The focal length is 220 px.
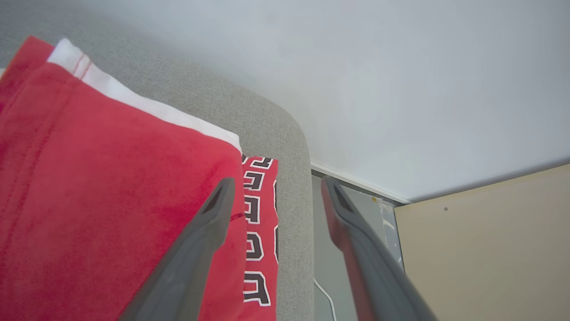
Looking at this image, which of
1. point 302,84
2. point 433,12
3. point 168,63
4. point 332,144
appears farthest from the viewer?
point 332,144

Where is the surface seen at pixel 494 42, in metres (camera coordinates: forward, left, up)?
(0.323, -0.332, 0.215)

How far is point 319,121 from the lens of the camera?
50.7 cm

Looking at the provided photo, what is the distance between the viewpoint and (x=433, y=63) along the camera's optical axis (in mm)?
368

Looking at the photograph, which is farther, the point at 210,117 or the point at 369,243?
the point at 210,117

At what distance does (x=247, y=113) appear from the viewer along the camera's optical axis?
0.281 m

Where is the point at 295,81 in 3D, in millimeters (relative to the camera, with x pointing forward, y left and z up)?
(417, -20, 186)

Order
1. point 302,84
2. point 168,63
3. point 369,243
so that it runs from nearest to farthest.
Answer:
point 369,243 < point 168,63 < point 302,84

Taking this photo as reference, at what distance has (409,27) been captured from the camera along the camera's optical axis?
32.4cm

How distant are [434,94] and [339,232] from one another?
1.546 ft

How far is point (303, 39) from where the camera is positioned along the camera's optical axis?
1.144 feet

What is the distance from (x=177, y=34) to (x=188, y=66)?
0.146m

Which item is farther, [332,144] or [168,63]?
[332,144]

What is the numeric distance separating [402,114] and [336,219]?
0.476 metres

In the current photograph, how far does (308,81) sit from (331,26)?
0.102m

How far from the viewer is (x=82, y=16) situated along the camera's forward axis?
20.6 cm

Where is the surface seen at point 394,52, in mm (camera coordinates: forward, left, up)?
(358, -185, 210)

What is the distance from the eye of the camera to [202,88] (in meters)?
0.255

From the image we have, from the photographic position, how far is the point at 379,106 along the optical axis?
0.458 metres

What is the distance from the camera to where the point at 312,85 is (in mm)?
424

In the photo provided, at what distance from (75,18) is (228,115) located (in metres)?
0.171

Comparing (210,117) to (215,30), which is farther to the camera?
(215,30)

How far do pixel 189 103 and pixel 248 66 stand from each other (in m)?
0.205
